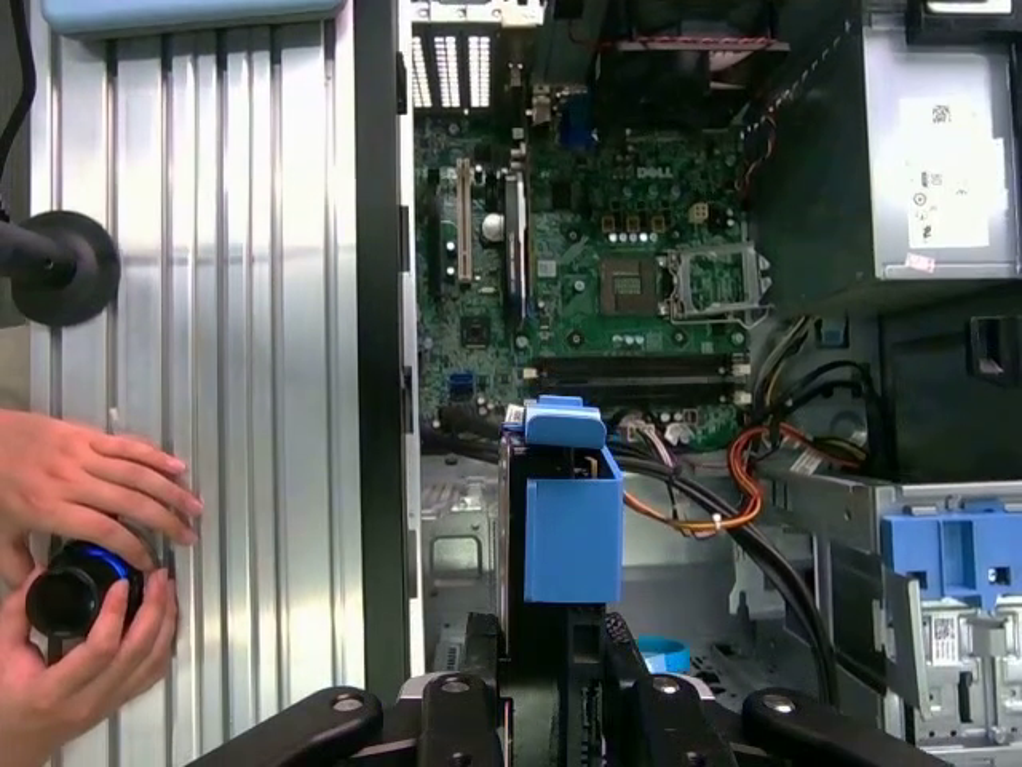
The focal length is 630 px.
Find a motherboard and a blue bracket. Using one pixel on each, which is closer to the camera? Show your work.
Motherboard: at (626, 310), depth ≈ 45.0 cm
Blue bracket: at (572, 515), depth ≈ 12.5 cm
Depths: 12.5 < 45.0
Closer to the camera: blue bracket
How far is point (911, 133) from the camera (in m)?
0.322
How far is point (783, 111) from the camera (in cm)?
41.0
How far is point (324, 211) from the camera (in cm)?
46.2
